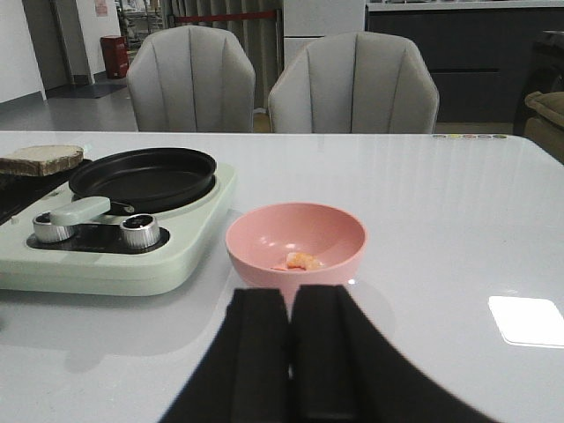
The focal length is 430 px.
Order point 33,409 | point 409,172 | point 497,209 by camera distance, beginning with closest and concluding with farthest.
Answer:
point 33,409
point 497,209
point 409,172

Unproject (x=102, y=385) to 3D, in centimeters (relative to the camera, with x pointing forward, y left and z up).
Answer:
(32.6, 13.2, -13.7)

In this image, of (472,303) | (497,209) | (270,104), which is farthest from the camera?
(270,104)

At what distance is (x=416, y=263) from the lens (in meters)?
0.456

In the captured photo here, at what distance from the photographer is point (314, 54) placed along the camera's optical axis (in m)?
1.297

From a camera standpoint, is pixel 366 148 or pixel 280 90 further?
pixel 280 90

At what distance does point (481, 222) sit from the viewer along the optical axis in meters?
0.538

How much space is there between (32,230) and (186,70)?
1.442m

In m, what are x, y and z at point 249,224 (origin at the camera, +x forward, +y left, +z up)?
(0.435, 0.030, -0.023)

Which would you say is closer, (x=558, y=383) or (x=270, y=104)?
(x=558, y=383)

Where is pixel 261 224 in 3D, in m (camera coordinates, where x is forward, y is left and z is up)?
(0.444, 0.019, -0.024)

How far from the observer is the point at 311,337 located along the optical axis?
0.304 ft

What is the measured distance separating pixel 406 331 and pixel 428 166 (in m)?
0.404

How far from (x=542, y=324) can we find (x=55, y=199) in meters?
0.499

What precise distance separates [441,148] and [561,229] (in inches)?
12.14

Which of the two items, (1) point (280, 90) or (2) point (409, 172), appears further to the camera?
(1) point (280, 90)

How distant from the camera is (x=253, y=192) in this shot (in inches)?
25.11

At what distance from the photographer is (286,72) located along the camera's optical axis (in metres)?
1.273

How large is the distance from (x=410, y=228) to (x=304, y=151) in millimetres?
324

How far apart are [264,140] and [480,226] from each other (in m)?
0.463

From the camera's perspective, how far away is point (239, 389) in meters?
0.074

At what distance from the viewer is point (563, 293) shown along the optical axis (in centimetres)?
39.6

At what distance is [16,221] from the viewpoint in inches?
17.40
